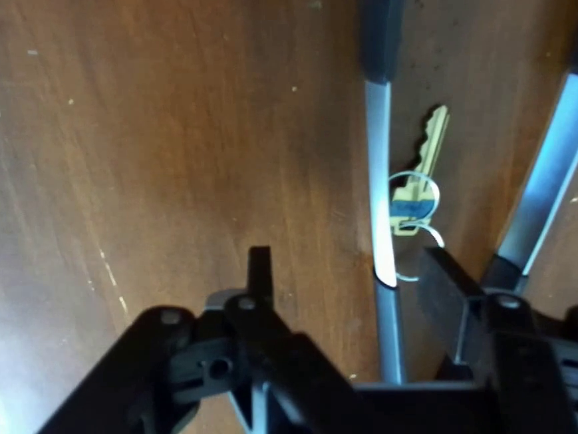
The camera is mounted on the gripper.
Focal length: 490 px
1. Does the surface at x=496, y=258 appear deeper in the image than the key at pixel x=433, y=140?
Yes.
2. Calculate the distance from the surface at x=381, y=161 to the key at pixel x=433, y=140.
2.8 centimeters.
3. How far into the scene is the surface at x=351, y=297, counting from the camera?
20.6 centimeters.
